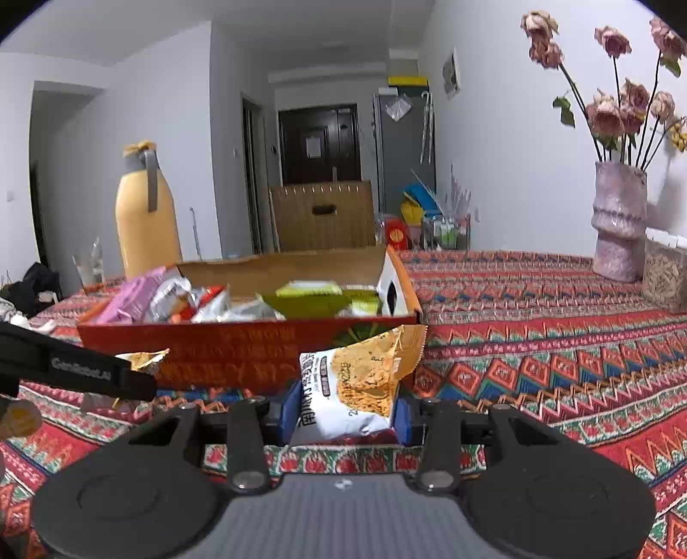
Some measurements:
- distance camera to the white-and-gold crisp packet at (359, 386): 13.7 cm
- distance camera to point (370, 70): 361.1 cm
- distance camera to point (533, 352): 28.2 cm
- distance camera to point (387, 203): 293.9 cm
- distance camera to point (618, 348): 26.3 cm
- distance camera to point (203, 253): 276.0 cm
